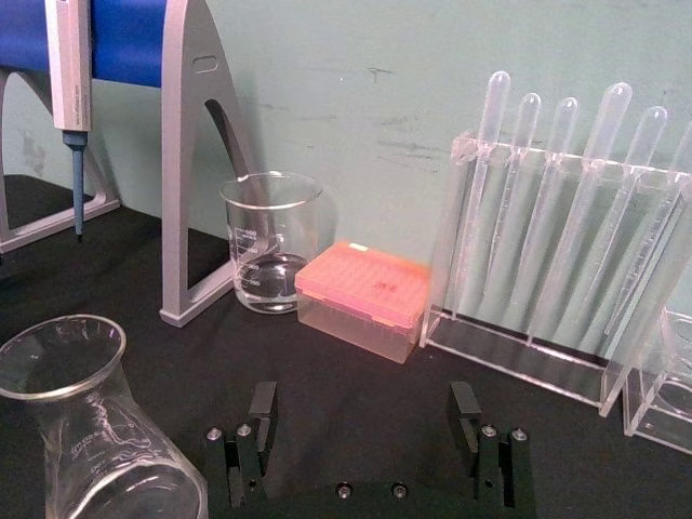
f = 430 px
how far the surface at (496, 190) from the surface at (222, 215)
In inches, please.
around 13.2 in
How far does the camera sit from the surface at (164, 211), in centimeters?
around 36.8 cm
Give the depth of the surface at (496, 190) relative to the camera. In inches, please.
around 14.1 in
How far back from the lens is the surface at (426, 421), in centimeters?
around 31.6 cm
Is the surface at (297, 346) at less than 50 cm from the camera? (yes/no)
yes
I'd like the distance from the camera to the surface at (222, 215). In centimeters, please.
around 53.7 cm
